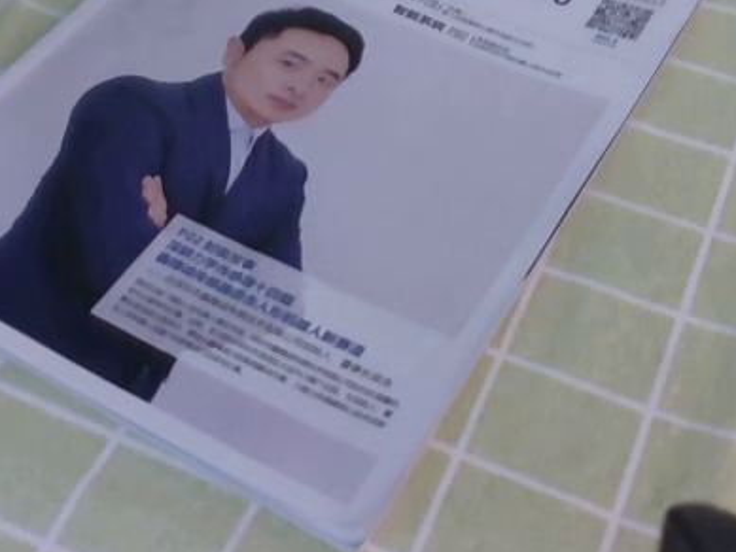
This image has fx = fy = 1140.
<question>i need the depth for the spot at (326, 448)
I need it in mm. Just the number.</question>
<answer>357</answer>
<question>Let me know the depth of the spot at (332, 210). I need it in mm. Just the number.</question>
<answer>414</answer>
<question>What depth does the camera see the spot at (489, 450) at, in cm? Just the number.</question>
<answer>36.2</answer>
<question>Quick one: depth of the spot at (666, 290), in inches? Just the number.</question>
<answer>15.9</answer>
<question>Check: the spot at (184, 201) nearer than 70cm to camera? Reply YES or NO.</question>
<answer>YES.</answer>
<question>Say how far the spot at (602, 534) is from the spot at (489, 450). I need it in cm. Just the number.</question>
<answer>4.1</answer>
